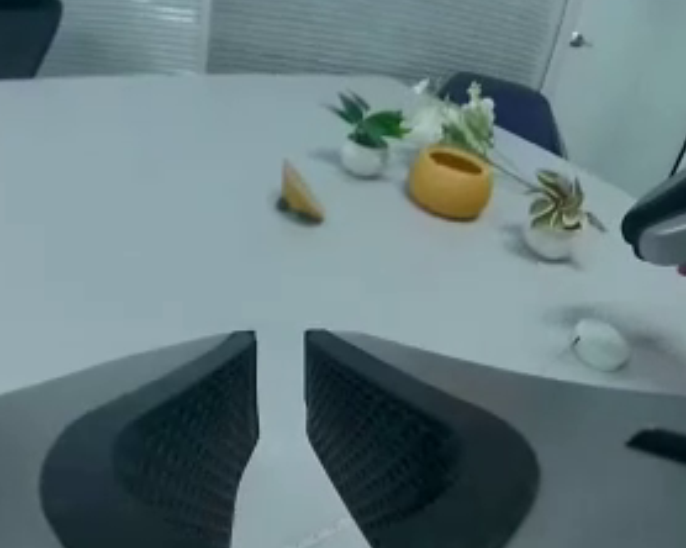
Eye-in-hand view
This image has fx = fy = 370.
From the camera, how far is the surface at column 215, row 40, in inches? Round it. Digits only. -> 35
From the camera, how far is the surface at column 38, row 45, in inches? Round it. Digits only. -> 22
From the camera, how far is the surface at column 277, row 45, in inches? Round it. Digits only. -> 36
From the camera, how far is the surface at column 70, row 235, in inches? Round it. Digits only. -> 11
